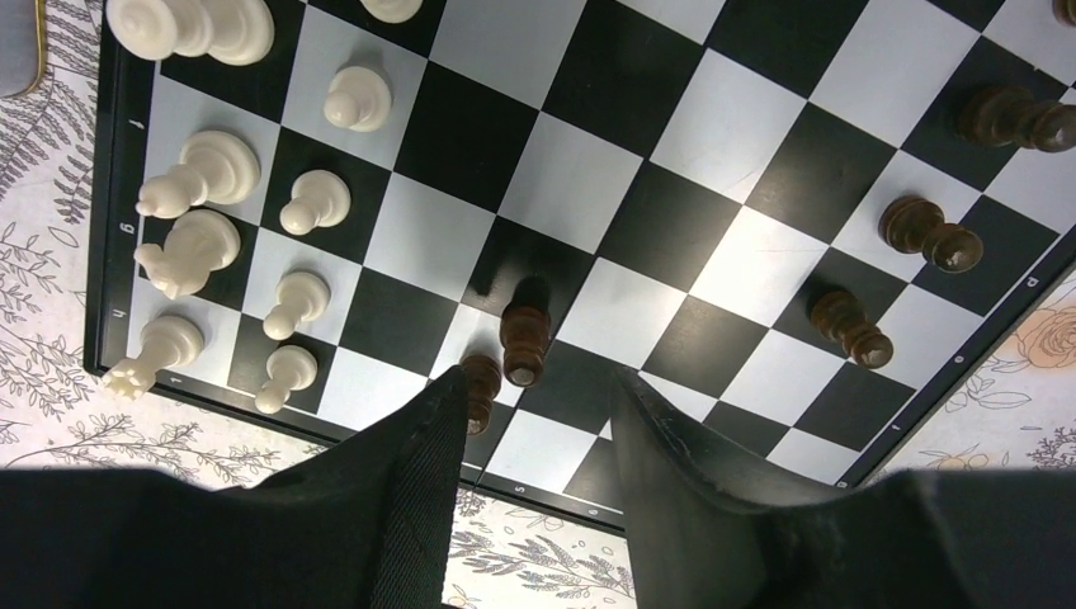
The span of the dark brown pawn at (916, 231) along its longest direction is 2.7 cm.
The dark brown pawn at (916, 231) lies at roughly 15.0 cm from the camera.
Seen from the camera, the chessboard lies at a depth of 15.2 cm.
